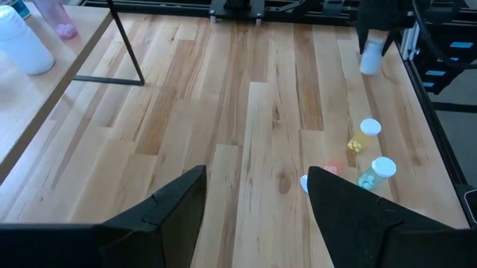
Pretend the robot grabs the white bottle at pixel (371, 56) and brings it to the pink bottle at pixel (60, 15). Does the gripper carry it left or right in the frame?
left
Is the white cap at pixel (383, 164) positioned on the left of my jaws? Return a boolean.
false
The white bottle at pixel (371, 56) doesn't move, so does the pink bottle at pixel (60, 15) have to travel farther from the camera or closer to the camera to get to it?
farther
Say whether the white cap at pixel (383, 164) appears up or down from the white bottle at pixel (371, 56) in the image.
down
